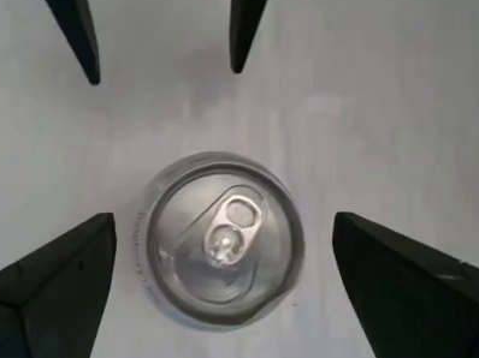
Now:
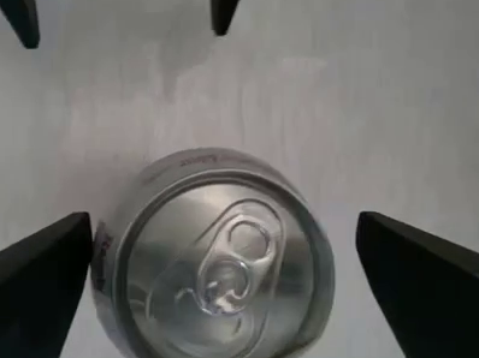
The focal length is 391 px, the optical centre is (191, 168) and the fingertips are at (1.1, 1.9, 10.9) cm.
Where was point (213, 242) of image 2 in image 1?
[215, 214]
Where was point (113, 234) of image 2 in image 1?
[144, 211]
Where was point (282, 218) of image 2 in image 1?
[265, 198]
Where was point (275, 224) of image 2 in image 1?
[260, 202]
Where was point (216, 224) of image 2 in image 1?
[217, 201]
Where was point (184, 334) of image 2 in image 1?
[197, 282]
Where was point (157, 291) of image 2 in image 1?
[175, 249]
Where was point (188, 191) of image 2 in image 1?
[197, 179]
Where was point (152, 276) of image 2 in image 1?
[172, 239]
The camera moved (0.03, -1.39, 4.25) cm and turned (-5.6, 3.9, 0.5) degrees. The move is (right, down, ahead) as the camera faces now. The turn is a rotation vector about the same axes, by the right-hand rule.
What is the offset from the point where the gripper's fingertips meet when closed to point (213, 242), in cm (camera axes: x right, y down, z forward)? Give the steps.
In image 1: (215, 214)
Lens distortion: small
With the camera's turn undone = (215, 214) rotated by (5.6, -3.9, -0.5) degrees = (188, 175)
Shift in y = 175 − 242 = -67 px
Pixels from centre = 175 − 168 = 7 px
Depth = (focal length × move down − pixels from centre × move ahead) ÷ shift = (391 × (-1.39) − 7 × 4.25) ÷ (-67) = (-543.49 − 29.75) ÷ (-67) = -573.24 ÷ (-67) = 8.6 cm
Right of the camera = (x − centre x) × depth ÷ focal length = (213 − 191) × 8.6 ÷ 391 = 0.5 cm
Down from the camera = (y − centre y) × depth ÷ focal length = (242 − 168) × 8.6 ÷ 391 = 1.6 cm
Offset = (right, down, depth) − fingertips = (0.5, 1.6, 8.6) − (1.1, 1.9, 10.9) = (-0.6, -0.3, -2.3) cm
Between the fingers? maybe
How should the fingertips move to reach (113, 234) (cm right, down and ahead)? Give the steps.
In image 1: (144, 211)
Lens distortion: small
With the camera's turn undone = (144, 211) rotated by (5.6, -3.9, -0.5) degrees = (117, 173)
Shift in y = 173 − 234 = -61 px
Pixels from centre = 173 − 168 = 5 px
Depth = (focal length × move down − pixels from centre × move ahead) ÷ shift = (391 × (-1.39) − 5 × 4.25) ÷ (-61) = (-543.49 − 21.25) ÷ (-61) = -564.74 ÷ (-61) = 9.3 cm
Right of the camera = (x − centre x) × depth ÷ focal length = (113 − 191) × 9.3 ÷ 391 = -1.9 cm
Down from the camera = (y − centre y) × depth ÷ focal length = (234 − 168) × 9.3 ÷ 391 = 1.6 cm
Offset = (right, down, depth) − fingertips = (-1.9, 1.6, 9.3) − (1.1, 1.9, 10.9) = (-3.0, -0.3, -1.6) cm
Between the fingers? maybe
